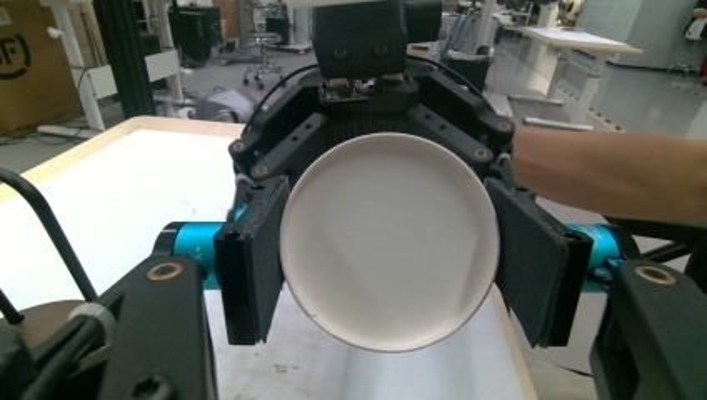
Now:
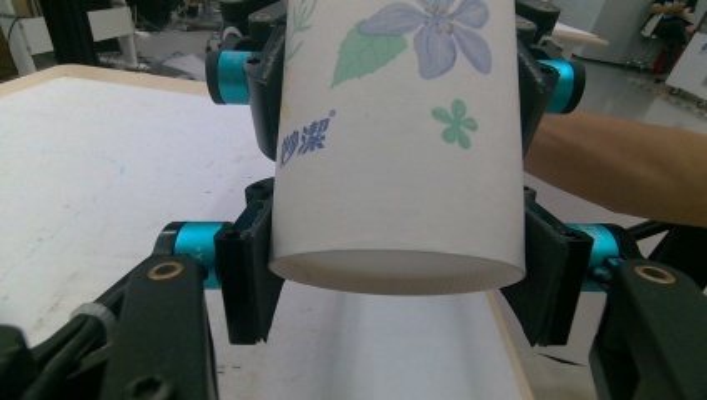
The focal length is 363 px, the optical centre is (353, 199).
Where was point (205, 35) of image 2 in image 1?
[243, 69]
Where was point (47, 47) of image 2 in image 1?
[109, 91]
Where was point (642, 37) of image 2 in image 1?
[687, 40]
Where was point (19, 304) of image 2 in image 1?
hidden
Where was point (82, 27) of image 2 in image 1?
[141, 72]
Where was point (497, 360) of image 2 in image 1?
[503, 367]
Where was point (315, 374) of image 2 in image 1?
[353, 374]
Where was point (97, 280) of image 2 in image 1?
hidden
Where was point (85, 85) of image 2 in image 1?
[155, 136]
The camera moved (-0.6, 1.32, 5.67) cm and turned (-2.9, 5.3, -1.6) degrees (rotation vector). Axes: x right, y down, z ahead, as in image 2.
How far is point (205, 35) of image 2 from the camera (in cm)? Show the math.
In image 1: (243, 69)
Lens distortion: small
Without the rotation = (243, 69) rotated by (2.9, -5.3, 1.6) degrees = (207, 39)
Parallax in y = 39 - 35 = 4 px, too small to triangulate
Depth ~ 337.1 cm
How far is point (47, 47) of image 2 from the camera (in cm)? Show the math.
In image 1: (109, 91)
Lens distortion: small
Without the rotation = (109, 91) rotated by (2.9, -5.3, 1.6) degrees = (56, 54)
Parallax in x = 56 - 47 = 9 px, too small to triangulate
Depth ~ 171.8 cm
